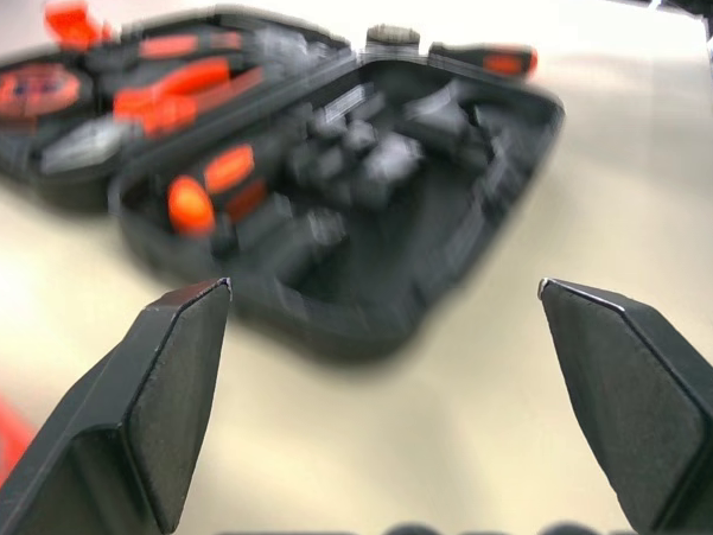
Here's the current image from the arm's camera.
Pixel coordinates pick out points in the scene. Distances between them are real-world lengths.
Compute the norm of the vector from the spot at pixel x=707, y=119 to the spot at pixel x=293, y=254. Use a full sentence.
The distance from the spot at pixel x=707, y=119 to the spot at pixel x=293, y=254 is 36.9cm.

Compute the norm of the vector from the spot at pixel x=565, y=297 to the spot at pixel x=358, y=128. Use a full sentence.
The distance from the spot at pixel x=565, y=297 to the spot at pixel x=358, y=128 is 18.9cm.

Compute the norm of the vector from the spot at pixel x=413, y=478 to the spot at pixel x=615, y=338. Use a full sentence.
The distance from the spot at pixel x=413, y=478 to the spot at pixel x=615, y=338 is 7.7cm.

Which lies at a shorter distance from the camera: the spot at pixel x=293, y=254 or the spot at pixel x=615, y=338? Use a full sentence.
Weighing the spot at pixel x=293, y=254 against the spot at pixel x=615, y=338 for camera distance, the nearer is the spot at pixel x=615, y=338.

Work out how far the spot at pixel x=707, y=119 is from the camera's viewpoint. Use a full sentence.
Seen from the camera, the spot at pixel x=707, y=119 lies at a depth of 36.5cm.

